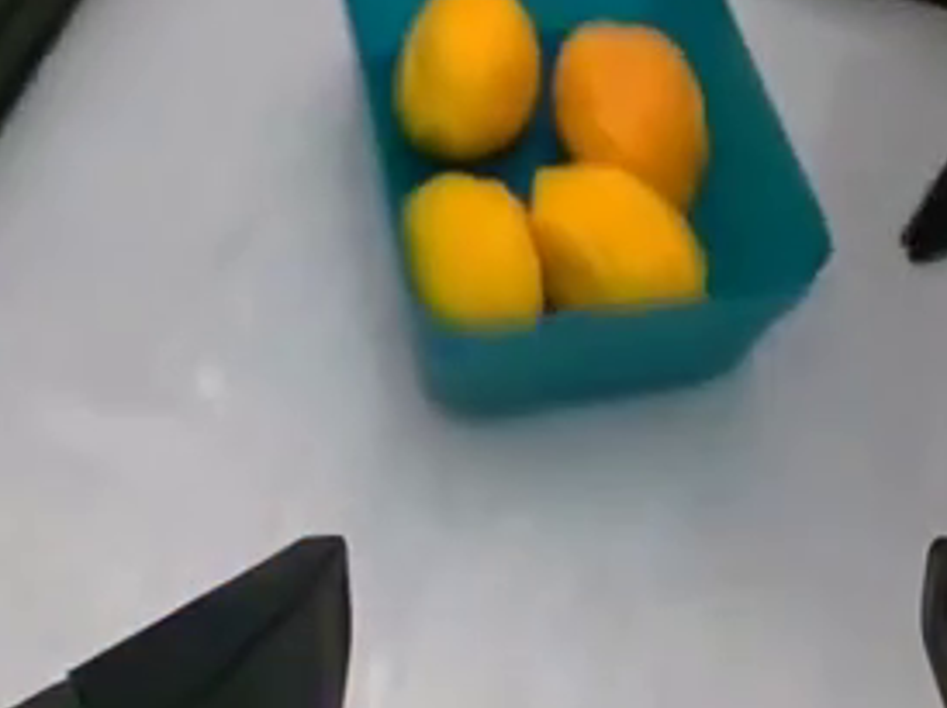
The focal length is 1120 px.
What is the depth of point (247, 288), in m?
0.381
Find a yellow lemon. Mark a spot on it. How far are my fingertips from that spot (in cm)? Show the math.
Where the fingertips would meet: pixel (648, 606), depth ≈ 11.0 cm
Yellow lemon: pixel (616, 243), depth ≈ 31.6 cm
Ahead = object depth − fingertip depth = 31.6 − 11.0 = 20.6 cm
Right of the fingertips ≈ 1.0 cm
Down from the fingertips ≈ -6.6 cm
Straight-line distance = √(ahead² + right² + down²) = √(20.6² + 1.0² + (-6.6)²) = 21.7 cm
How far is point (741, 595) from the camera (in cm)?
34.7
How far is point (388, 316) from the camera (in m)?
0.381
